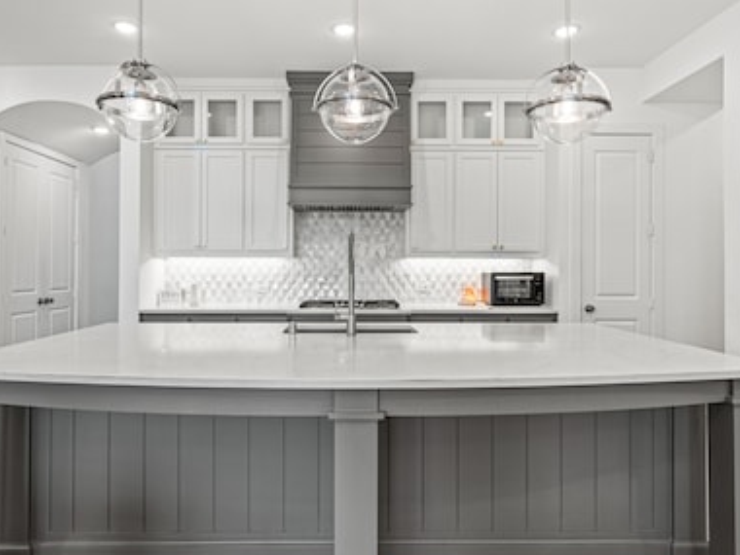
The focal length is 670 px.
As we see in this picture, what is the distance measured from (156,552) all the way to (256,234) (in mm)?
3188

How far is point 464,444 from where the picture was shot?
2523 millimetres

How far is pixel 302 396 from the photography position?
1.96m

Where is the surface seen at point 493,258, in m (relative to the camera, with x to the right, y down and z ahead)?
(1.02, -0.16, 5.54)

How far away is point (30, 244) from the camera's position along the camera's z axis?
5.95 meters

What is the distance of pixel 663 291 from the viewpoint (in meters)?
5.31

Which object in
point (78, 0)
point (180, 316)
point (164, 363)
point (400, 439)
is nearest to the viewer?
point (164, 363)

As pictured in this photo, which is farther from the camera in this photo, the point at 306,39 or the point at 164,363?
the point at 306,39

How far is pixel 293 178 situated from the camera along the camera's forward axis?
17.2 feet

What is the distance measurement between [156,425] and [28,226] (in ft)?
13.9

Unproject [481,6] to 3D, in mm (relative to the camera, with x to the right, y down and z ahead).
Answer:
(674, -1631, 4040)

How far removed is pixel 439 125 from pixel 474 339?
120 inches

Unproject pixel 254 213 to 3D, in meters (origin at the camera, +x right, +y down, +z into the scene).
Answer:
(-0.93, -0.52, 5.40)

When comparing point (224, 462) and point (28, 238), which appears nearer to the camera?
point (224, 462)

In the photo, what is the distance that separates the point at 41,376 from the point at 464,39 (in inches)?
143

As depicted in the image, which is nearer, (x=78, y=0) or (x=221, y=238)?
(x=78, y=0)

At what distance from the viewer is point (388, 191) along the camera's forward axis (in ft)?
17.2

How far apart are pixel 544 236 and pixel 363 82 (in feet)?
10.7

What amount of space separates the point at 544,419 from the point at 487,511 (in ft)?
1.35

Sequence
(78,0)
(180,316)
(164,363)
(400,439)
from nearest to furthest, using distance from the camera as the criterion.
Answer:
(164,363), (400,439), (78,0), (180,316)

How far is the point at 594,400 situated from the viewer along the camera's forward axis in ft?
6.60

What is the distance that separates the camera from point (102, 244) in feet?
25.1

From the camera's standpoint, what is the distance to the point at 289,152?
5.33 metres
